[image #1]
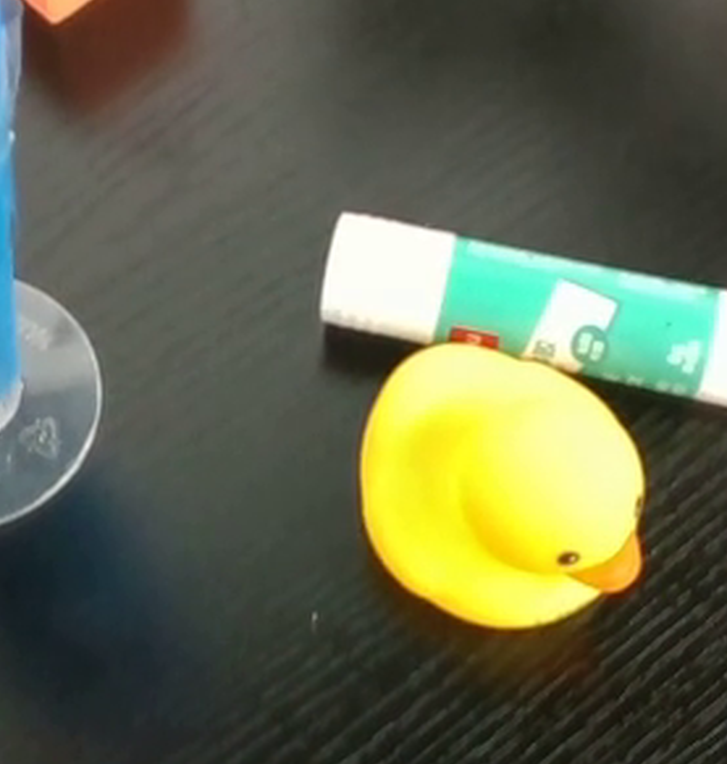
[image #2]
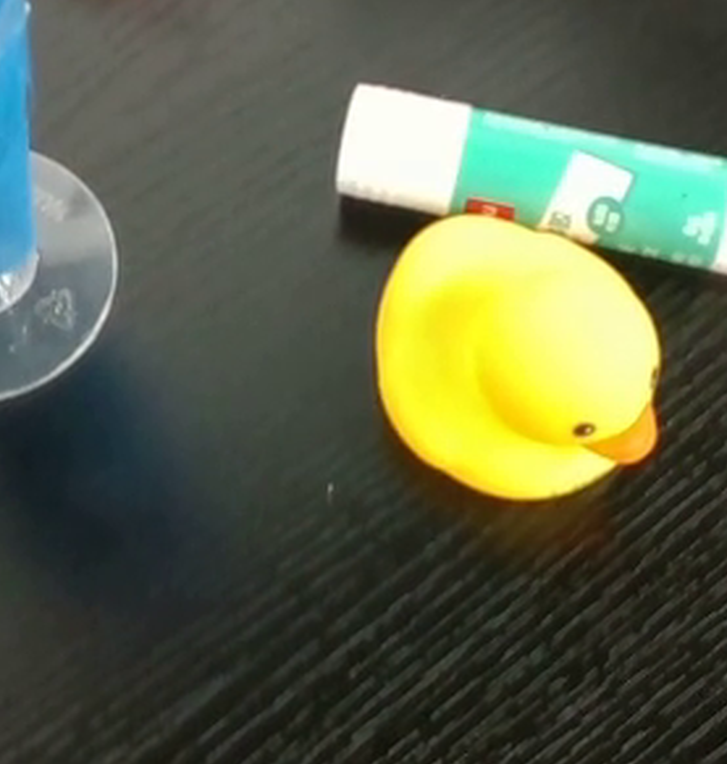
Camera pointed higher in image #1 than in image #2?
Yes
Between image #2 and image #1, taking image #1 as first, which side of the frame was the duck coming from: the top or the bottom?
The bottom
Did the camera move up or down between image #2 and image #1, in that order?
Up
